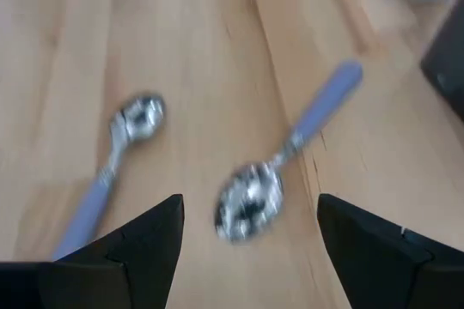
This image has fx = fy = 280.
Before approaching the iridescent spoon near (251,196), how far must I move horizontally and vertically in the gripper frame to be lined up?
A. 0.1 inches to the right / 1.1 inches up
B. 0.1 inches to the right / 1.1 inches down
B
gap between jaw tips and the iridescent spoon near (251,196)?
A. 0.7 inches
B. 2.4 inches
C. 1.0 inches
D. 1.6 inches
B
